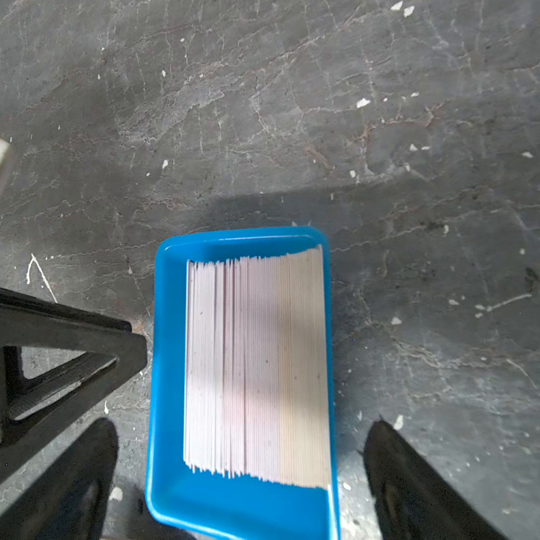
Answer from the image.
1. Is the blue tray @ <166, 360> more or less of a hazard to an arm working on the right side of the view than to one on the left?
less
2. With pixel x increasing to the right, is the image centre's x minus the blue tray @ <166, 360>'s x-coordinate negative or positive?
positive
